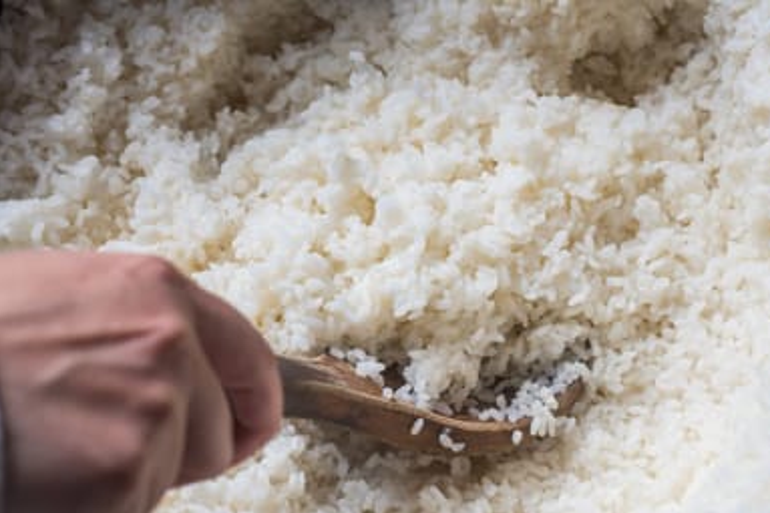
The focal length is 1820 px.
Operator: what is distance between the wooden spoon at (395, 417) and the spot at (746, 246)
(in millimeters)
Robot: Looks like 148 millimeters.
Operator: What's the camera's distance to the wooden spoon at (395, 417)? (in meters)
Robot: I'd estimate 0.670 meters.
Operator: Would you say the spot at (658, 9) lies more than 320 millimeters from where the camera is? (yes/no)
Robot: Yes.
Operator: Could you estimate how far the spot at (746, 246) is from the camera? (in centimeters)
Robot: Approximately 68.7 centimeters.
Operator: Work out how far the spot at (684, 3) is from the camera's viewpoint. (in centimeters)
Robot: The spot at (684, 3) sits about 74.1 centimeters away.
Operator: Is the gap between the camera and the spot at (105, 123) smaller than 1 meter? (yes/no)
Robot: Yes.
